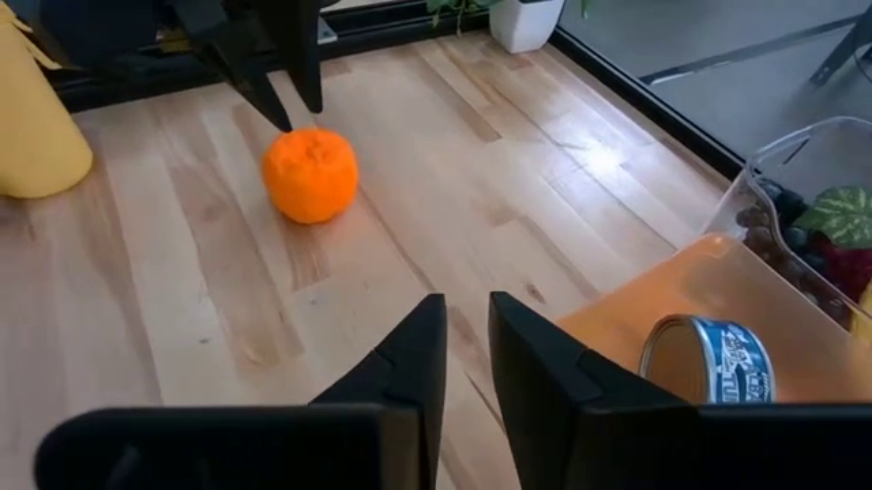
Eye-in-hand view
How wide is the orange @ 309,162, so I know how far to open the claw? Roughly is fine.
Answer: Somewhere near 7 cm.
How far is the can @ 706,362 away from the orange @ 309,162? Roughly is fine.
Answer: It comes to 28 cm.
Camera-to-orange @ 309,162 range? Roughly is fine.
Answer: Its depth is about 33 cm.
